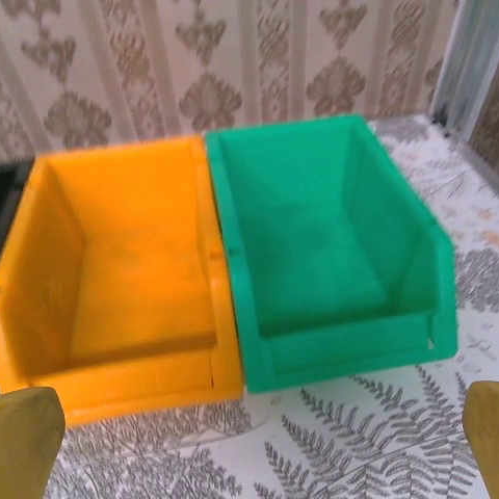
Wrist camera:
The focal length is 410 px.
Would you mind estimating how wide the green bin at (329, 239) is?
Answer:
11.9 cm
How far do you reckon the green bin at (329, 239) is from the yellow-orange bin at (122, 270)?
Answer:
16.4 cm
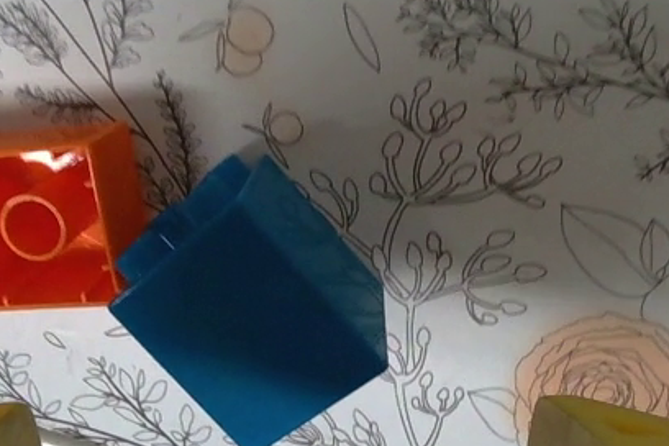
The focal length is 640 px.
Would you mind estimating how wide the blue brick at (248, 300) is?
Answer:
4.4 cm
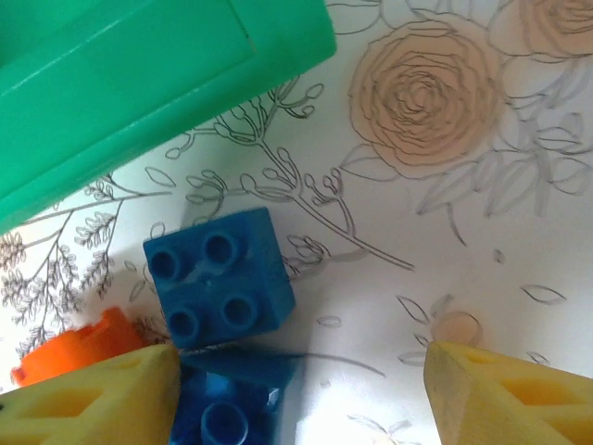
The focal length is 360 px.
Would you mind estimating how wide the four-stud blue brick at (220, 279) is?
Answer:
3.5 cm
